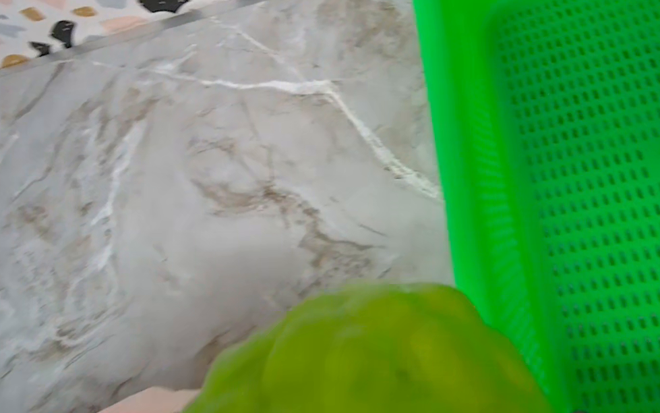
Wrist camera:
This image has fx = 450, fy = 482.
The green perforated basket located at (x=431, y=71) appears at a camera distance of twenty-four centimetres.
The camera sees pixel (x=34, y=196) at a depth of fifty-one centimetres.
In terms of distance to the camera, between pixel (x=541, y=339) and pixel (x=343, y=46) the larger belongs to pixel (x=343, y=46).
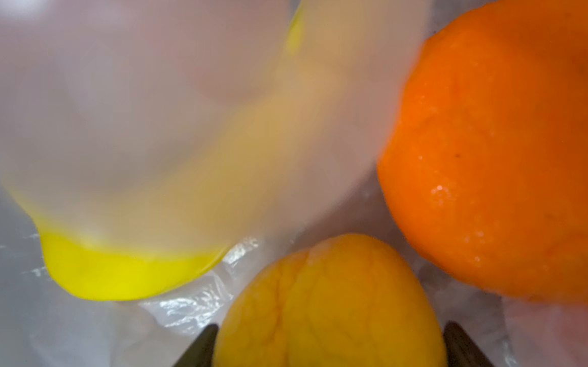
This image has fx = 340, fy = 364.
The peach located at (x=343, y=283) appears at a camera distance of eight centimetres.
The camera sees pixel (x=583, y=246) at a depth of six centimetres.
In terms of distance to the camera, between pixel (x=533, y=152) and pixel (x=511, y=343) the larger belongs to pixel (x=511, y=343).
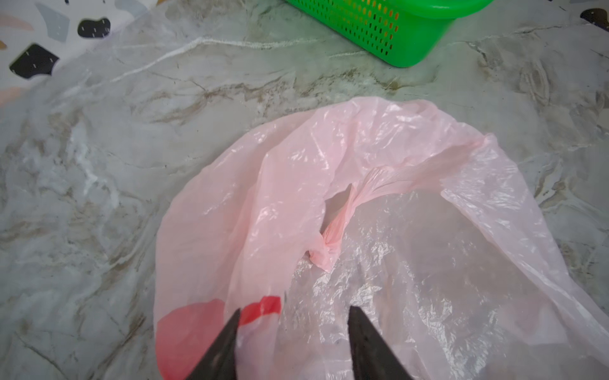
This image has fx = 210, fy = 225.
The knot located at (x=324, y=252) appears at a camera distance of twenty-two centimetres.
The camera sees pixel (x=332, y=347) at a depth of twenty-one centimetres.
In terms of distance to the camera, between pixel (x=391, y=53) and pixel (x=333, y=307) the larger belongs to pixel (x=391, y=53).
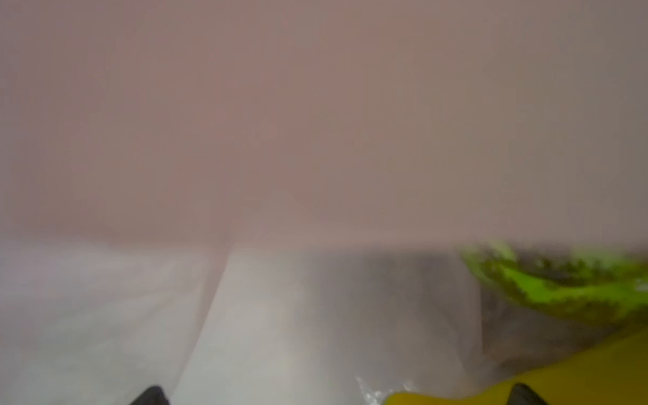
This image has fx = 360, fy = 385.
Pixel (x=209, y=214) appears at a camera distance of eighteen centimetres.
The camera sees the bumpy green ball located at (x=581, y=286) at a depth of eleven centimetres.
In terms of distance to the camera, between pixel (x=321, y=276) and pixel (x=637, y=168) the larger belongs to pixel (x=321, y=276).
